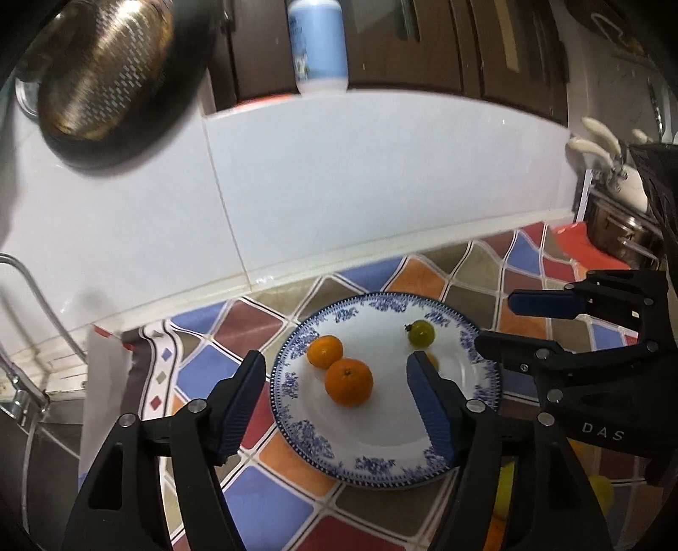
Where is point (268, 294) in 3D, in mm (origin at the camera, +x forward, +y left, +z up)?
(298, 79, -8)

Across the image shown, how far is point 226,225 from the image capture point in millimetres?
265

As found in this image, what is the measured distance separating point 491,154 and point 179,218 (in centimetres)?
42.4

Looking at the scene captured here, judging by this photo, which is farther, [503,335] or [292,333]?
[292,333]

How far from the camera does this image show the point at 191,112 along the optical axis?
0.604 feet

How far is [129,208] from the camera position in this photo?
212 millimetres

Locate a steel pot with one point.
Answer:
(623, 229)

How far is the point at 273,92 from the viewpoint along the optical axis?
24.8 cm

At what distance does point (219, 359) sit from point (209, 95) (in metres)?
0.309

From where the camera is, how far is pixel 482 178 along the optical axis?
0.320 meters

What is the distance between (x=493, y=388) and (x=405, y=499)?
123 mm

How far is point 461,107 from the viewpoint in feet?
0.818

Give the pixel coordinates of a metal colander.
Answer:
(101, 71)

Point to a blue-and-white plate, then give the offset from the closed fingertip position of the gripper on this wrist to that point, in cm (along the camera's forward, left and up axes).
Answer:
(293,381), offset (10.3, 4.1, -5.4)

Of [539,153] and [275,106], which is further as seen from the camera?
[539,153]

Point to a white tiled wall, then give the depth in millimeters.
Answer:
(381, 190), 294 millimeters

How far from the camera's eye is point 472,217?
35.5 cm

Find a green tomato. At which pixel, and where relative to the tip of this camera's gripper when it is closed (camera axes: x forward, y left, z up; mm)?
[421, 332], offset (117, -85, -10)

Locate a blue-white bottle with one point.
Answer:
(318, 43)

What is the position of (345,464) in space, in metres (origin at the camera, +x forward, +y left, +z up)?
(0.164, -0.007, -0.133)

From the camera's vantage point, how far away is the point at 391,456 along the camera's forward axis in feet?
0.547

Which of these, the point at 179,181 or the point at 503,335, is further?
the point at 179,181

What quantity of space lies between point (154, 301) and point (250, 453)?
23.0cm
